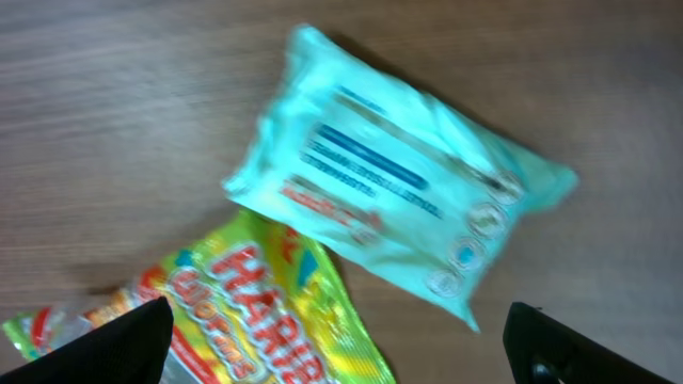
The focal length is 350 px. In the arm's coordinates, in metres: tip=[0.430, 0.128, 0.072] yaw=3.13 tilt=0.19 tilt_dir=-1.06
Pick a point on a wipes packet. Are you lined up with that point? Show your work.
Wipes packet: pixel (374, 170)
Spot straight below the gripper: (351, 236)
Offset right in the image ≈ 0.009 m
Offset up in the image ≈ 0.030 m
Image right, in the arm's axes = (cos(yaw), sin(yaw)) = (cos(3.13), sin(3.13)) = (-1.000, 0.012)
Image up, in the arm's axes = (-sin(yaw), cos(yaw)) = (-0.012, -1.000)
Move = offset right × image right + offset up × image up = 0.009 × (-1.000, 0.012) + 0.030 × (-0.012, -1.000) = (-0.009, -0.030) m
Goal = tip + move = (0.430, 0.128) + (-0.009, -0.030) = (0.421, 0.098) m
Distance to move = √((-0.009)² + (-0.030)²) = 0.031 m
Lined up (within 0.02 m)? 0.031 ≥ 0.02, so no
